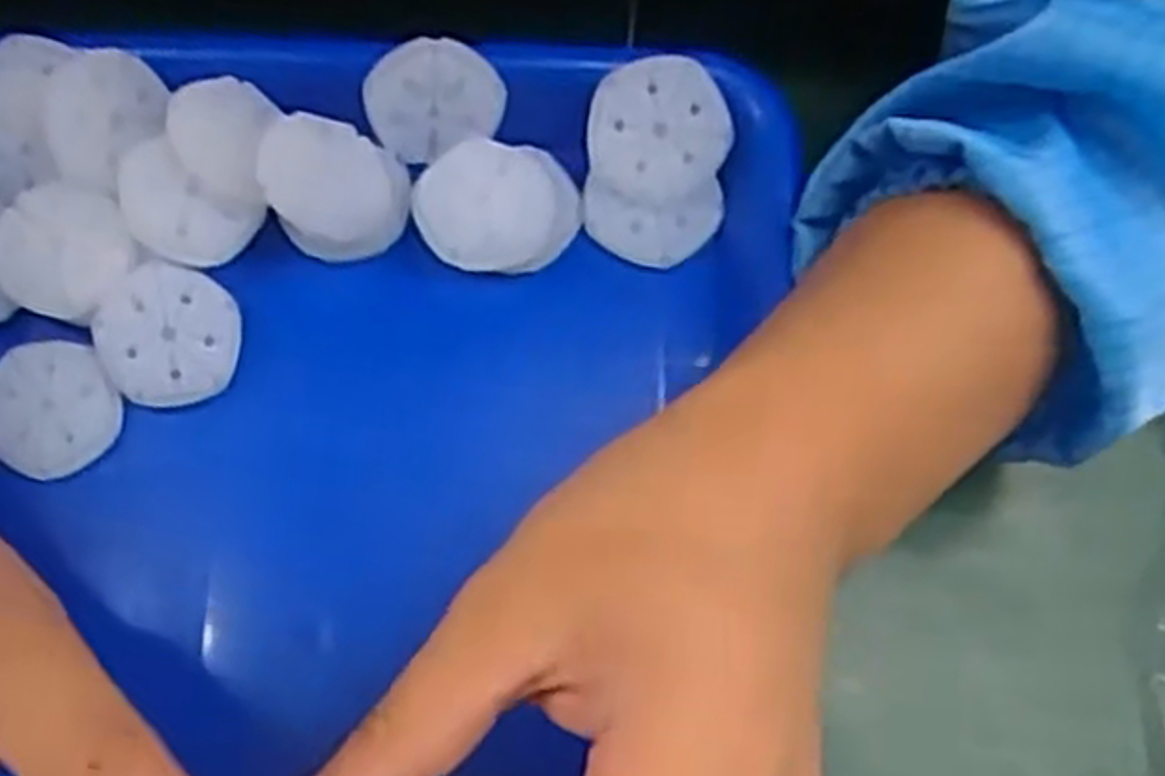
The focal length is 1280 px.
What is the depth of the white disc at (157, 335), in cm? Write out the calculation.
Endpoints: (90, 335), (242, 335)
True span: about 4.2 cm
Span in the image = 242 - 90 = 152 px
Distance = focal length * true span / span in the image = 1280 * 4.2 / 152 = 35.4 cm
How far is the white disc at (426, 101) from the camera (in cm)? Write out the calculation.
Endpoints: (362, 100), (507, 100)
True span: about 4.0 cm
Span in the image = 507 - 362 = 145 px
Distance = focal length * true span / span in the image = 1280 * 4.0 / 145 = 35.3 cm
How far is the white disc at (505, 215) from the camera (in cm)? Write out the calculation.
Endpoints: (411, 206), (579, 206)
True span: about 4.7 cm
Span in the image = 579 - 411 = 168 px
Distance = focal length * true span / span in the image = 1280 * 4.7 / 168 = 35.8 cm
